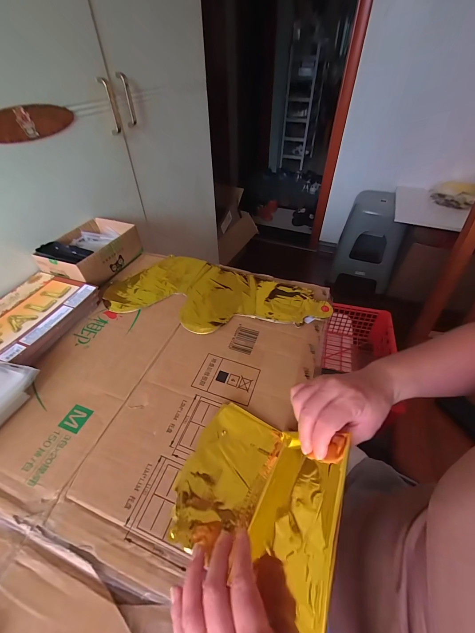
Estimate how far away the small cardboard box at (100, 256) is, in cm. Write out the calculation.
Edges: (47, 273), (134, 224)
Real size ≈ 22.4 cm
Size in pixels = sqrt((134 - 47)^2 + (273 - 224)^2) = 100 px
Focal length ≈ 260 px
Distance = focal length * real size / size in pixels = 260 * 22.4 / 100 = 58.2 cm
